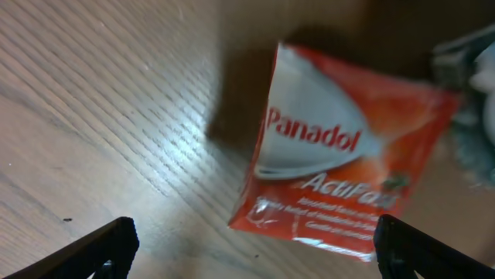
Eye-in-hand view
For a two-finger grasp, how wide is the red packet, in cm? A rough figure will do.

7 cm

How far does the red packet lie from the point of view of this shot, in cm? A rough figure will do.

9 cm

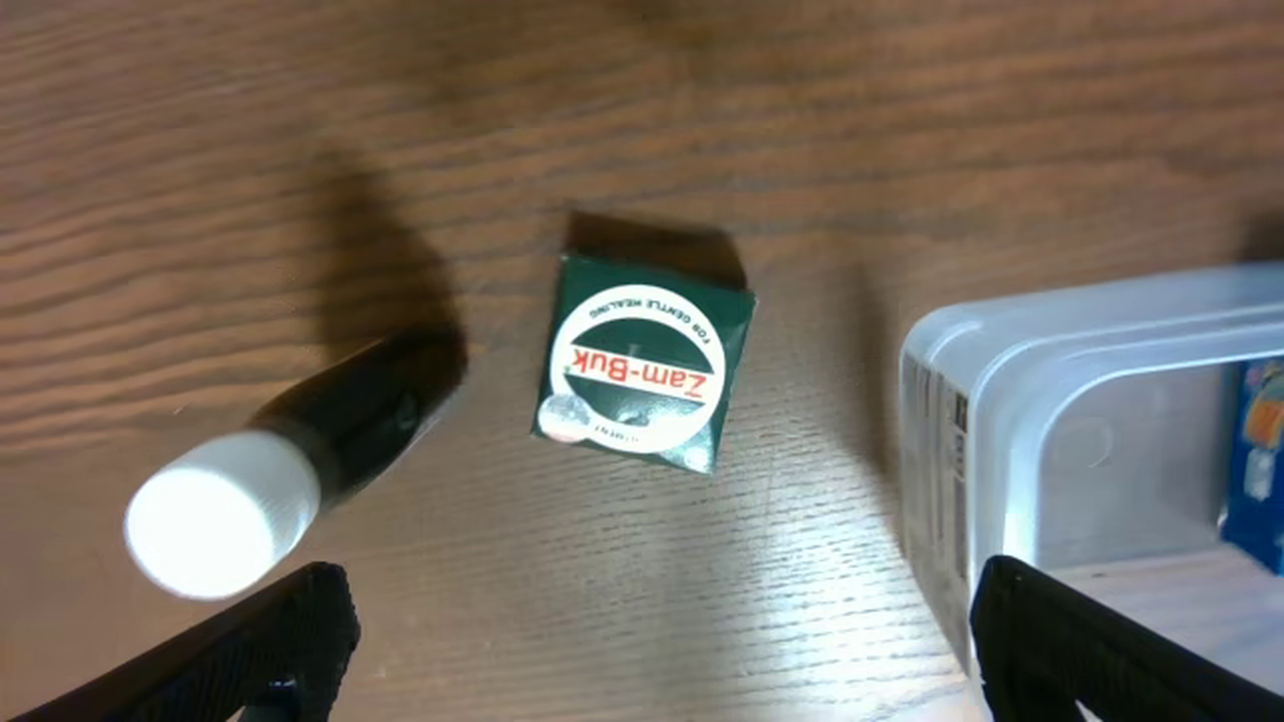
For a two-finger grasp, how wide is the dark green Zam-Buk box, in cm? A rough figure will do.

6 cm

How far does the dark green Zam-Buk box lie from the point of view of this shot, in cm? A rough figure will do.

21 cm

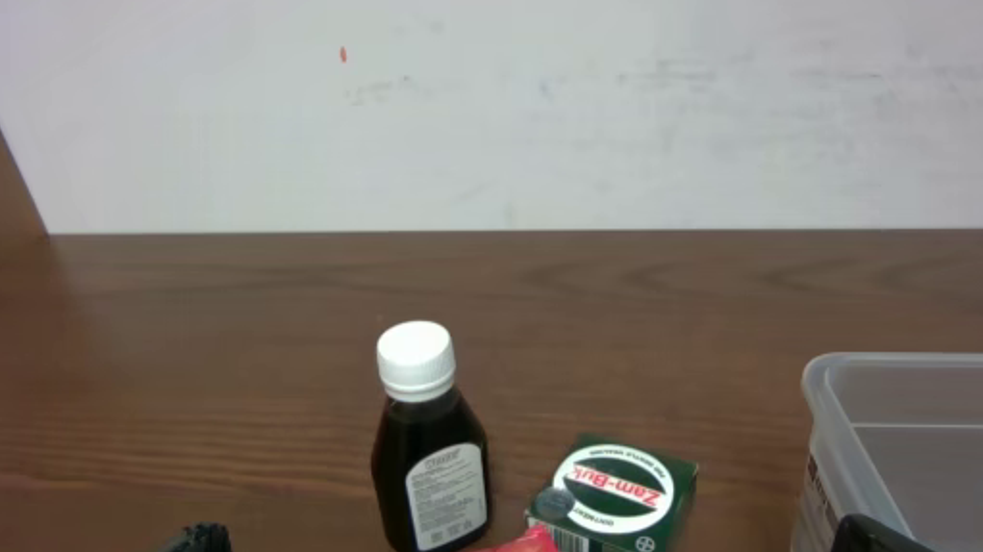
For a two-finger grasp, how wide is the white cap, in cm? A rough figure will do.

3 cm

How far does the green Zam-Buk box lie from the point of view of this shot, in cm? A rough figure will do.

28 cm

